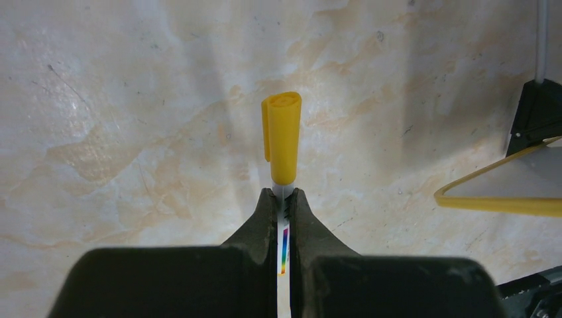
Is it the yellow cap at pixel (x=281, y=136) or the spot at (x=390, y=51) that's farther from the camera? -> the spot at (x=390, y=51)
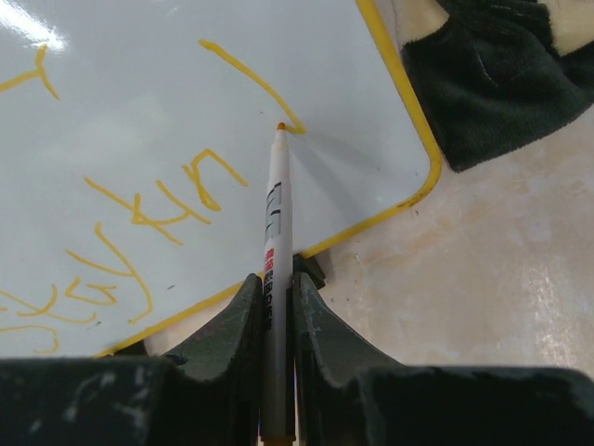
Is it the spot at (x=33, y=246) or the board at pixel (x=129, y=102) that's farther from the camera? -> the spot at (x=33, y=246)
